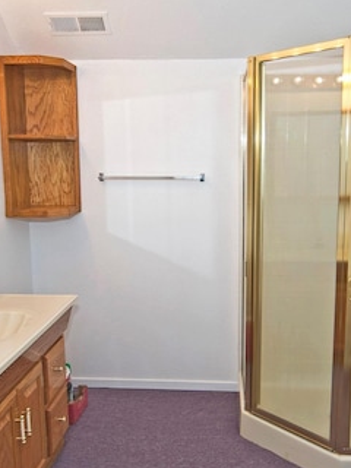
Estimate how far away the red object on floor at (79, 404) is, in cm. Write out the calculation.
Endpoints: (81, 384), (74, 424)
Physical size ≈ 24.7 cm
Size in pixels = sqrt((81 - 74)^2 + (424 - 384)^2) = 41 px
Focal length ≈ 460 px
Distance from the camera = focal length * physical size / size in pixels = 460 * 24.7 / 41 = 277.1 cm
